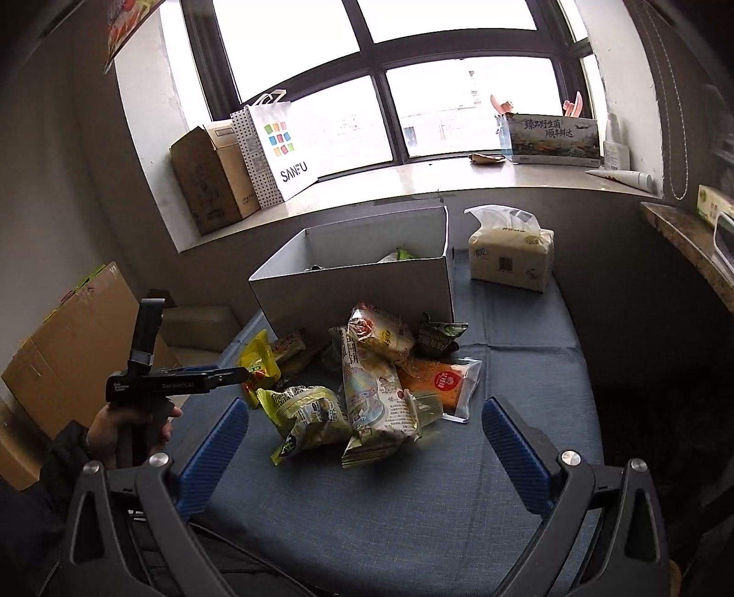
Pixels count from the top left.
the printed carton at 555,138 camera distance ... 54.1cm.
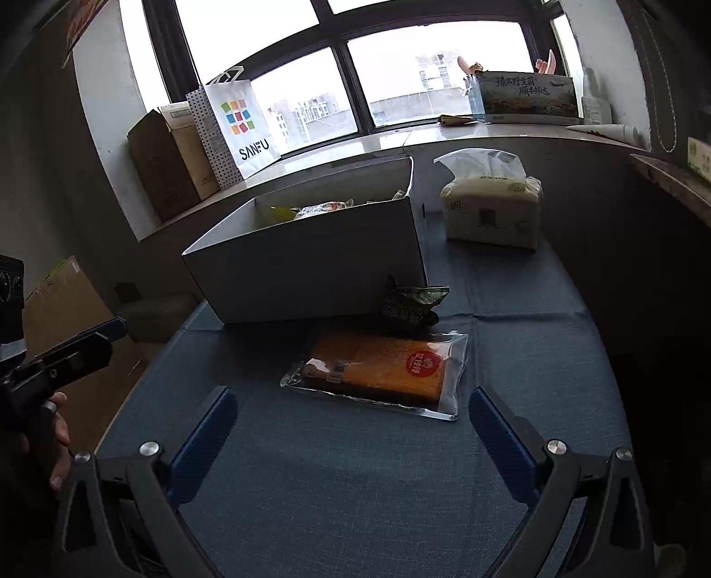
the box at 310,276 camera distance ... 28.7cm.
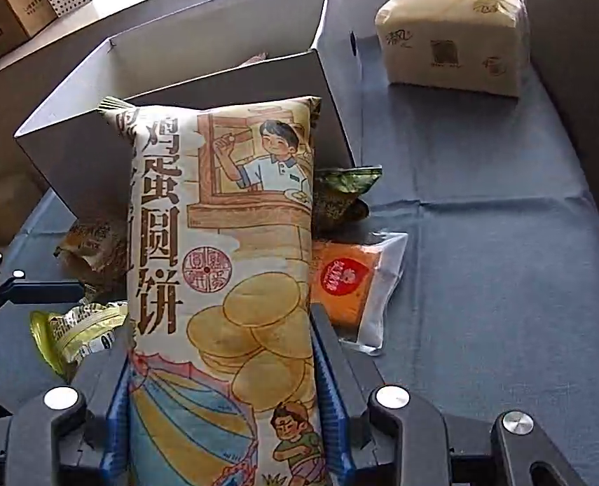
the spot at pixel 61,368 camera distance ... 23.4cm.
